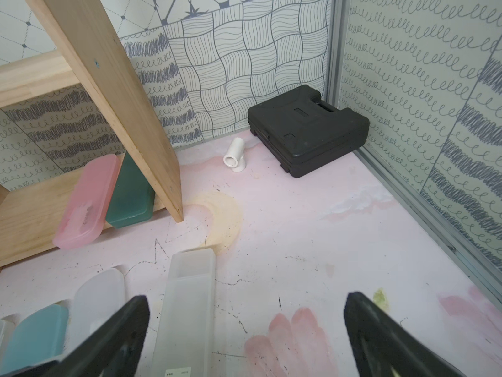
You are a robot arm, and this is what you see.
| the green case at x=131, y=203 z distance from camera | 0.36 m |
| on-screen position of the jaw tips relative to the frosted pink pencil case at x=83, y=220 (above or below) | below |
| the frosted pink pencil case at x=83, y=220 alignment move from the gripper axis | left 0.28 m, down 0.13 m |
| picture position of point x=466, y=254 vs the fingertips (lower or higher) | higher |
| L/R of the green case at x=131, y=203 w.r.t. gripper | left |
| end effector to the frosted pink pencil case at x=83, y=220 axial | 0.23 m |
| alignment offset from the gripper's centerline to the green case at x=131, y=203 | left 0.20 m, down 0.10 m |
